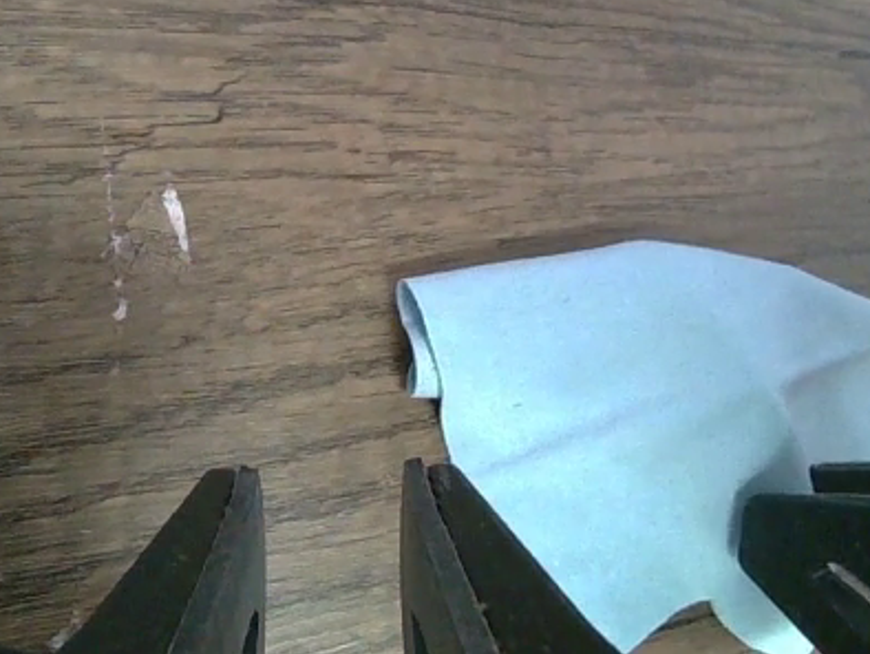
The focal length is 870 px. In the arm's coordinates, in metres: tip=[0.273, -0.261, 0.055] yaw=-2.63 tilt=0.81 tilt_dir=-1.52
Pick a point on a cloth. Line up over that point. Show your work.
Cloth: at (626, 387)
Where the gripper would land: (208, 496)
Gap right in the image ≈ 0.081 m
Gap up in the image ≈ 0.018 m
Image right, in the arm's axes = (cos(yaw), sin(yaw)) = (cos(-2.63), sin(-2.63)) = (-0.872, -0.490)
Image up, in the arm's axes = (-sin(yaw), cos(yaw)) = (0.490, -0.872)
Move = gap right × image right + gap up × image up = 0.081 × (-0.872, -0.490) + 0.018 × (0.490, -0.872) = (-0.062, -0.055) m
Goal = tip + move = (0.273, -0.261) + (-0.062, -0.055) = (0.211, -0.316) m
Distance to move = √((-0.062)² + (-0.055)²) = 0.083 m
Lined up to begin with (within 0.02 m)? 0.083 ≥ 0.02, so no
